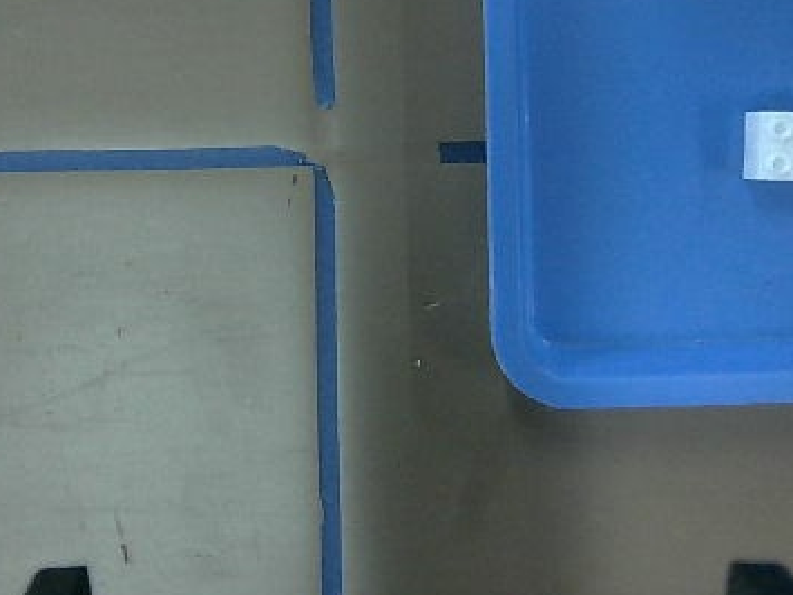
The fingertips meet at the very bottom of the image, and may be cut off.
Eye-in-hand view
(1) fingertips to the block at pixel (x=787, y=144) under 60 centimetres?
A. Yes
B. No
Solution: A
